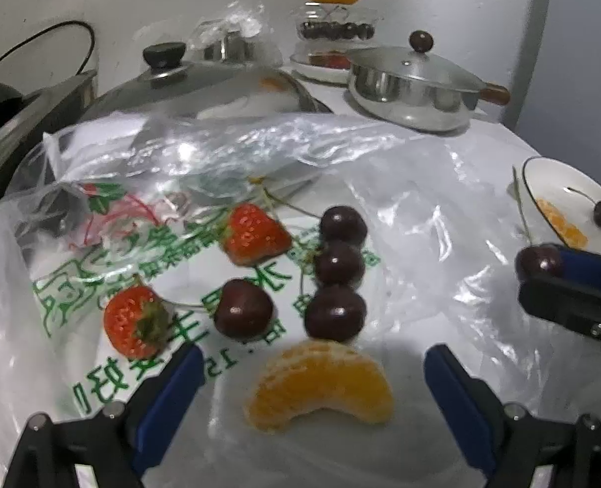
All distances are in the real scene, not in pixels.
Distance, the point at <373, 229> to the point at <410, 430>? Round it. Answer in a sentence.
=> They're about 12 cm apart.
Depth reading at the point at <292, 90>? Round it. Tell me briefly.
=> Somewhere near 26 cm.
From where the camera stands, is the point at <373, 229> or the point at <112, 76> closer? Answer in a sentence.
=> The point at <373, 229> is closer to the camera.
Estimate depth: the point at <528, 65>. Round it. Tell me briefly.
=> 55 cm or so.
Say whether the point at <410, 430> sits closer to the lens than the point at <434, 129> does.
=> yes
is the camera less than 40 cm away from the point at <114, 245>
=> yes
